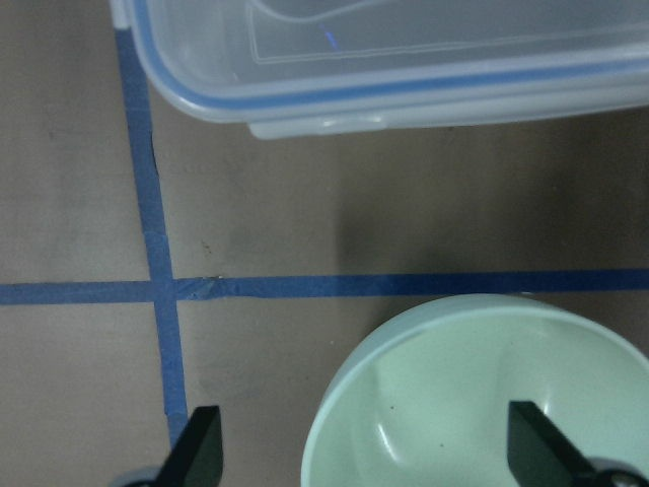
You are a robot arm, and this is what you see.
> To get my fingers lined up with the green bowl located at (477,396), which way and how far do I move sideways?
5.7 centimetres to the right
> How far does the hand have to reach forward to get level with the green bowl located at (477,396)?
5.5 centimetres
